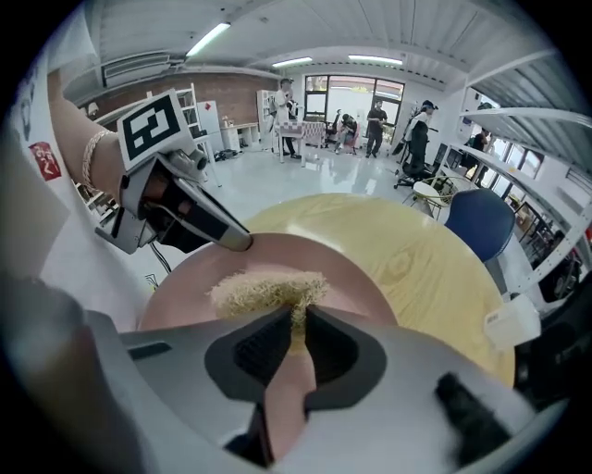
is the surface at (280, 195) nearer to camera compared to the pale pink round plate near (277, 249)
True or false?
false

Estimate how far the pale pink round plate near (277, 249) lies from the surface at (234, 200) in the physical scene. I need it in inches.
72.8 inches

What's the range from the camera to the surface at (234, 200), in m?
1.745 meters

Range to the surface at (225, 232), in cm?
13.0 centimeters

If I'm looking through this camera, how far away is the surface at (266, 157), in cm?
300.3 centimeters

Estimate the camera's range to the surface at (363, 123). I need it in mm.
3618 millimeters

